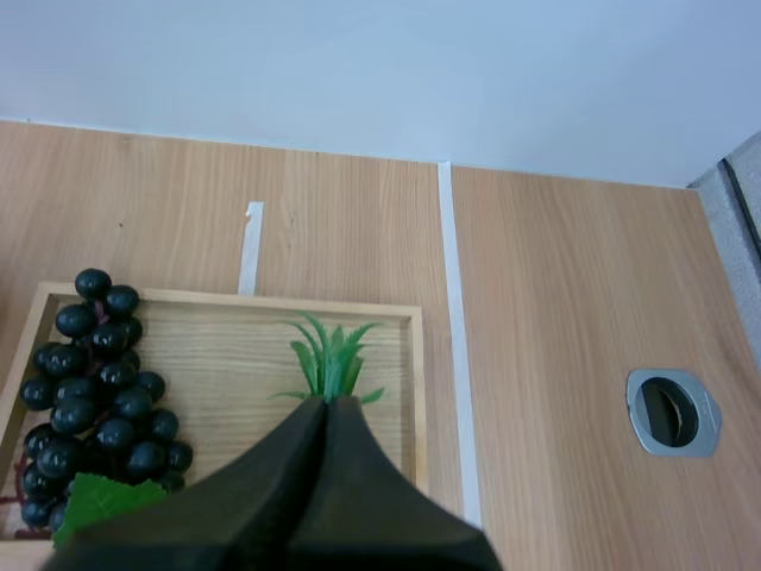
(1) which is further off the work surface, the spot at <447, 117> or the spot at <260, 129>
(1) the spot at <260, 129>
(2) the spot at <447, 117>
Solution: 2
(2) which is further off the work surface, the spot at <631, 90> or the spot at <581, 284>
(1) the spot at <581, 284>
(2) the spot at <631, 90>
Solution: 2
